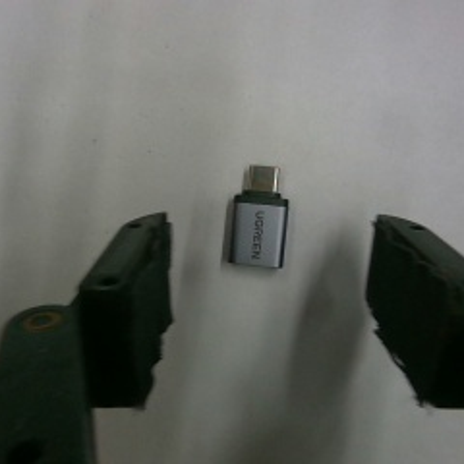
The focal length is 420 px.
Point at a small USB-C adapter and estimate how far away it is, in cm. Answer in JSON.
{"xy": [261, 207], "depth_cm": 11.0}
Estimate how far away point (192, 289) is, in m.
0.12
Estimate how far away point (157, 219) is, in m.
0.09
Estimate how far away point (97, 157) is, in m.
0.12
